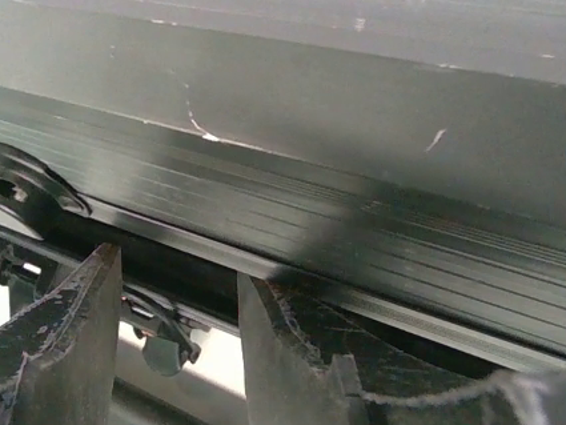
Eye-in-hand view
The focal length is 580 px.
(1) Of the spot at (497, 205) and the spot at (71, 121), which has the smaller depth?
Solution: Looks like the spot at (497, 205).
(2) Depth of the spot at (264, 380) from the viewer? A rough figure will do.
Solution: About 4 inches from the camera.
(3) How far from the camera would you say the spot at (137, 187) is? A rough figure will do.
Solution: 4 inches.
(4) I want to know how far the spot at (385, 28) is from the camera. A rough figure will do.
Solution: The depth is 3 inches.
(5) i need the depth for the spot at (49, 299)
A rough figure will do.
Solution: 4 inches, roughly.
